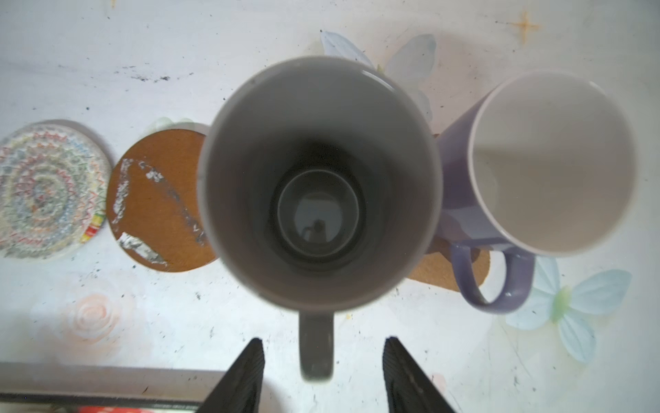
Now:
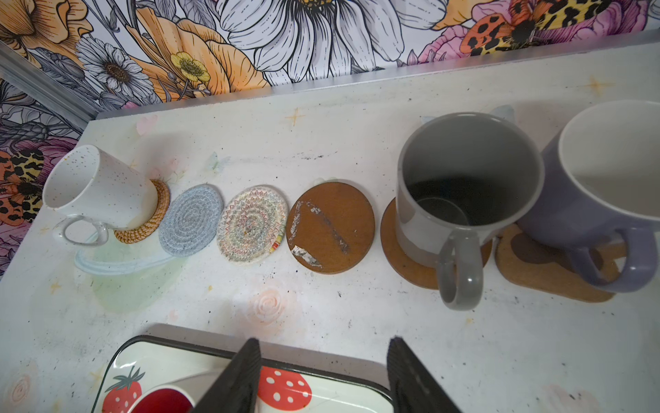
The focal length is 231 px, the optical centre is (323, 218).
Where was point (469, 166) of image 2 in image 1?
[357, 146]
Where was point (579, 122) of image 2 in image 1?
[502, 95]
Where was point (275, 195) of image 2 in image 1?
[84, 144]
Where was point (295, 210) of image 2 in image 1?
[119, 174]
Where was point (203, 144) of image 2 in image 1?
out of view
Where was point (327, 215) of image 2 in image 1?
[173, 186]
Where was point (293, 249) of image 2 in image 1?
[120, 238]
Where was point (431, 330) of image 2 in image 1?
hidden
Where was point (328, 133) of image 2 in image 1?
[178, 35]
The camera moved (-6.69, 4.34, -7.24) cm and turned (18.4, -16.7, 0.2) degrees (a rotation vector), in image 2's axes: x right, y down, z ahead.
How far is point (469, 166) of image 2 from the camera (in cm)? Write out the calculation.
Match in image 1: (357, 146)
Lens distortion: small
Without the rotation = (357, 146) rotated by (-18.4, 16.7, -0.2) degrees = (428, 220)
Disparity in y = 220 - 166 = 54 px
Pixels from centre = 220 - 218 = 2 px
Depth = (focal length * move down - pixels from centre * move ahead) / disparity = (231 * 4.34 - 2 * (-7.24)) / 54 = (1002.54 - (-14.48)) / 54 = 1017.02 / 54 = 18.8 cm
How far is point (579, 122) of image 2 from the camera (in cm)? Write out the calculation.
Match in image 1: (502, 95)
Lens distortion: small, but non-square pixels can throw off triangulation
Depth: about 17.1 cm
